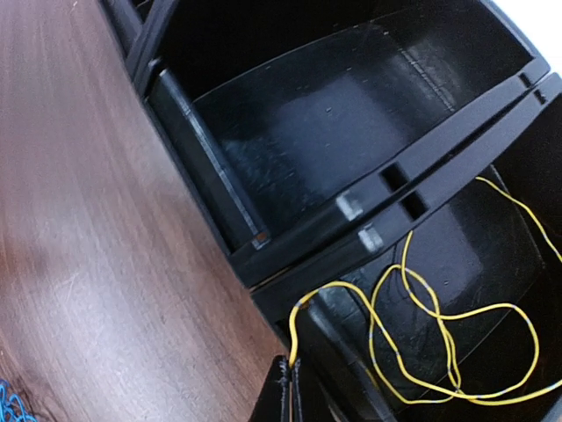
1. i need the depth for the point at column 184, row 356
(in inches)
5.5
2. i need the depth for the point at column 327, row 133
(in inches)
6.5
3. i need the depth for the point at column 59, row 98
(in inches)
6.6
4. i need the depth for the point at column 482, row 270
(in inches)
6.0
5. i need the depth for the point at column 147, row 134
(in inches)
6.4
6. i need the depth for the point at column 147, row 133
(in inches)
6.5
